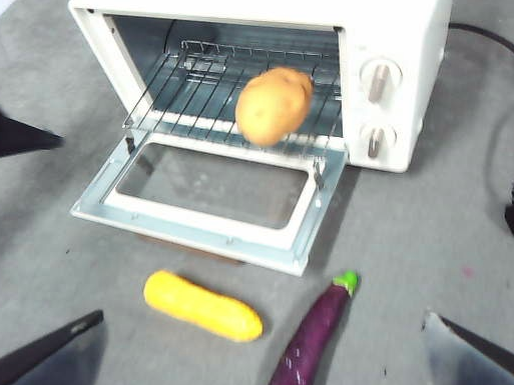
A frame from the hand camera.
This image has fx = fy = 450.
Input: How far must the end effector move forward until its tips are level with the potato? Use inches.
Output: 13.5 inches forward.
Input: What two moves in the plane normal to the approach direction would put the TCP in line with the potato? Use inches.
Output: 0.3 inches right and 1.2 inches up to line up with the potato.
